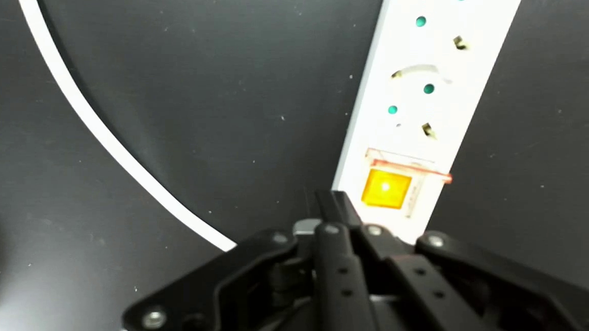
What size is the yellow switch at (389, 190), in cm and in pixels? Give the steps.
Real span ≈ 2.1 cm
Edge pixels: (365, 186), (406, 194)
Span in the image = √((406 − 365)² + (194 − 186)²) = 42 px
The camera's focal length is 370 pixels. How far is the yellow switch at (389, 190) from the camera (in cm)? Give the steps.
Distance from the camera = focal length × real span ÷ span in the image = 370 × 2.1 ÷ 42 = 18.5 cm
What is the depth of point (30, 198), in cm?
28.5
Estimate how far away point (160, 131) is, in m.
0.243
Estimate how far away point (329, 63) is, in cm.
20.7
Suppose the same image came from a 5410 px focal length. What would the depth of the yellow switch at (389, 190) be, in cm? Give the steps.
Distance from the camera = focal length × real span ÷ span in the image = 5410 × 2.1 ÷ 42 = 270.5 cm
